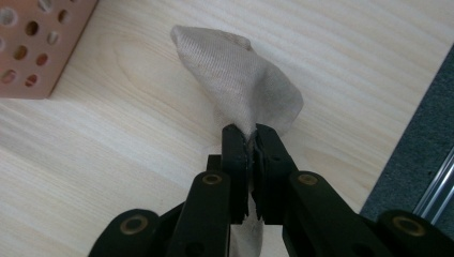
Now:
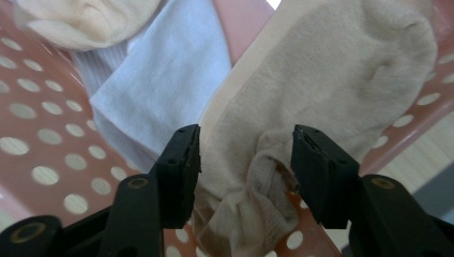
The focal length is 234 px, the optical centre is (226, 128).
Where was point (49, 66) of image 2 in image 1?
out of view
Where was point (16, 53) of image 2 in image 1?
out of view
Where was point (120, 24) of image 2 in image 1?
out of view
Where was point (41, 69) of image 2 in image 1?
out of view
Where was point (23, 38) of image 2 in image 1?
out of view
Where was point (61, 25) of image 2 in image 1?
out of view
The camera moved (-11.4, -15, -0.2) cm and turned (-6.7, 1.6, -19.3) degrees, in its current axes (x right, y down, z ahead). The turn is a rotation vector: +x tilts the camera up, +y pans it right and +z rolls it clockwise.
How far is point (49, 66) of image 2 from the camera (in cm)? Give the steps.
In image 1: out of view, so can't triangulate
Depth ≈ 13.5 cm
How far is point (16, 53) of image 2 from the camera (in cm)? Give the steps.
In image 1: out of view, so can't triangulate
Depth ≈ 12.1 cm
